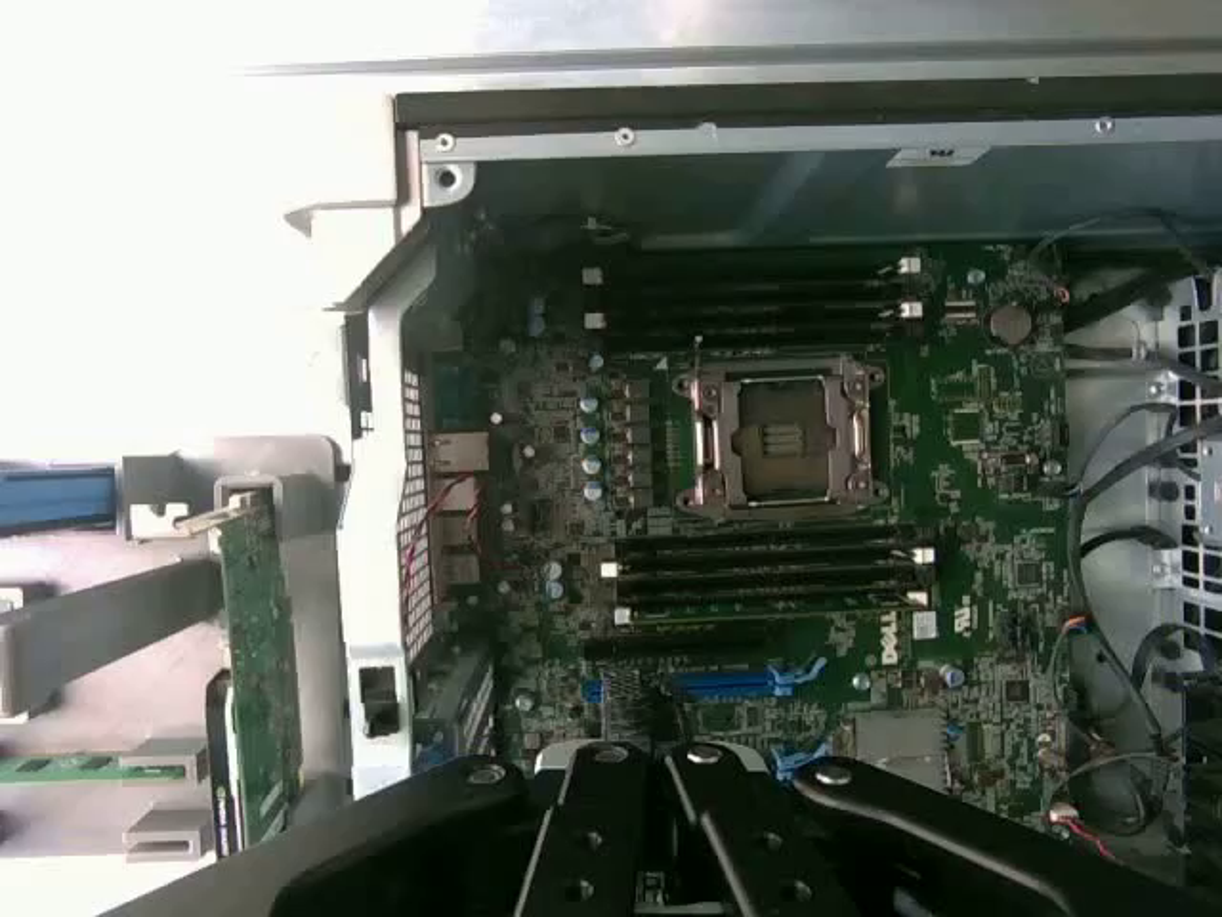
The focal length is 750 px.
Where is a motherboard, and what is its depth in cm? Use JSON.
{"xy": [749, 505], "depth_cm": 35.7}
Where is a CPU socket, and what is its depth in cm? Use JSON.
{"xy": [783, 425], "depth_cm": 35.8}
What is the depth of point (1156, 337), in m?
0.381
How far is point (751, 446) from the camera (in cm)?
35.8
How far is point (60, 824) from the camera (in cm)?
36.9
